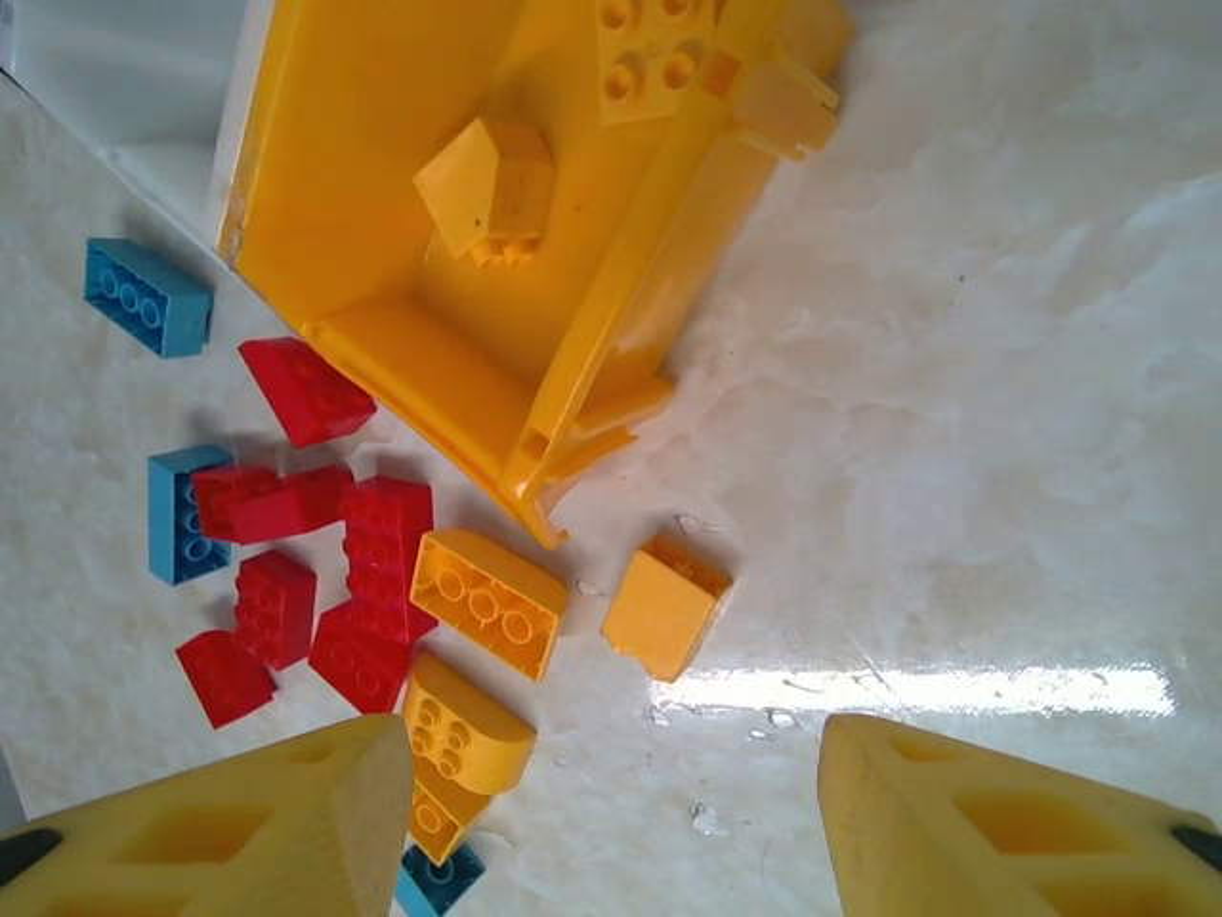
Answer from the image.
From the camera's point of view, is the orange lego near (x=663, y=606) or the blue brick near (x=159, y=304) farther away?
The blue brick
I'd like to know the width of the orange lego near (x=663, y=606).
1.3 inches
